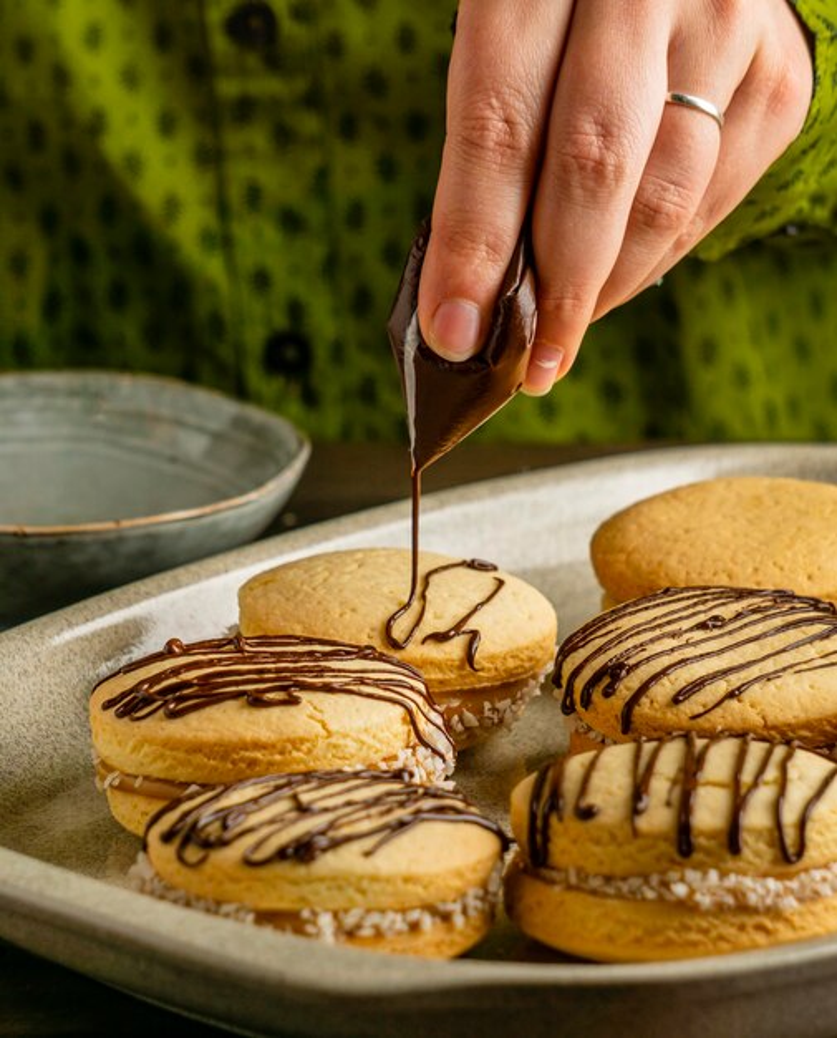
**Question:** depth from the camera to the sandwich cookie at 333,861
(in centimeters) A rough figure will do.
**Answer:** 37 cm

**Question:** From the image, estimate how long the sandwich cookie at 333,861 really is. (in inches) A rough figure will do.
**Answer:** 2 in

